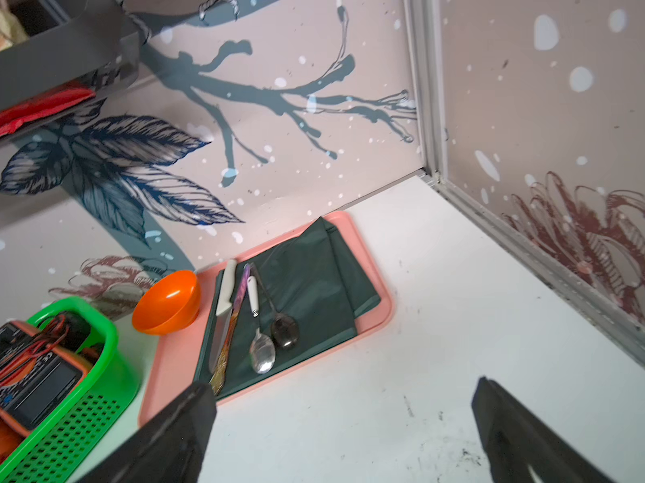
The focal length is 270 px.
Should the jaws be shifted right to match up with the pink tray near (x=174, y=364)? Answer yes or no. no
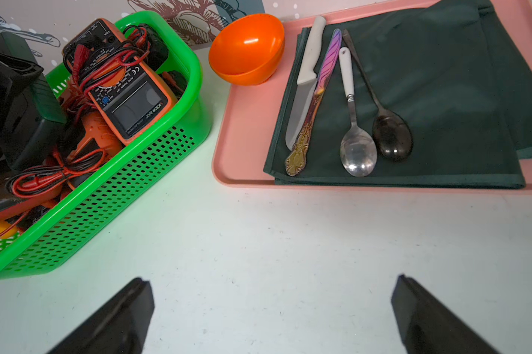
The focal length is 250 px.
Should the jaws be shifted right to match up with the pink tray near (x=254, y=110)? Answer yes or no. no
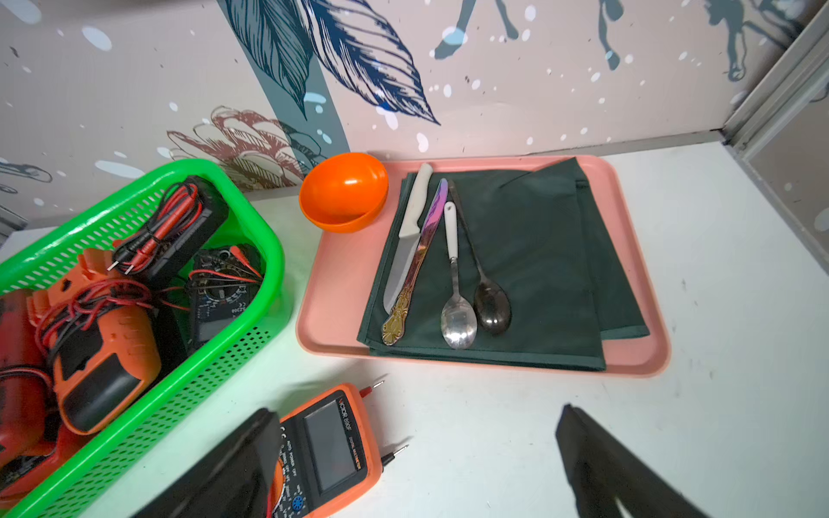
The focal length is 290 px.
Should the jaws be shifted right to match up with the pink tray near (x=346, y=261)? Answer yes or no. no
